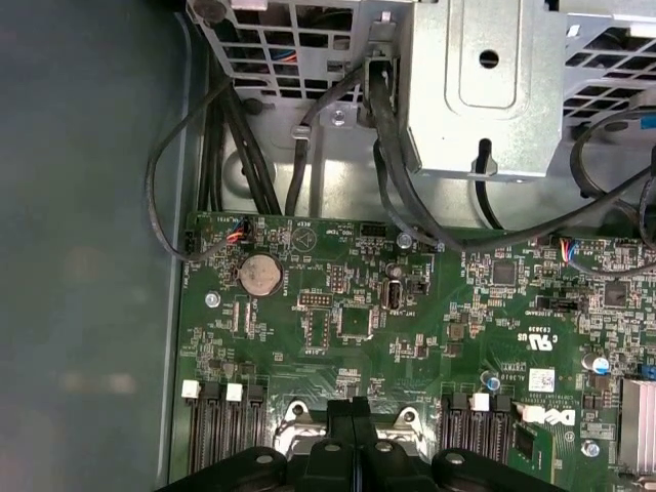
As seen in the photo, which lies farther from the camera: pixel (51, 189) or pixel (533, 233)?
Pixel (533, 233)
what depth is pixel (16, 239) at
Approximately 9.5 centimeters
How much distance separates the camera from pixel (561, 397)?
Approximately 20.4 centimeters
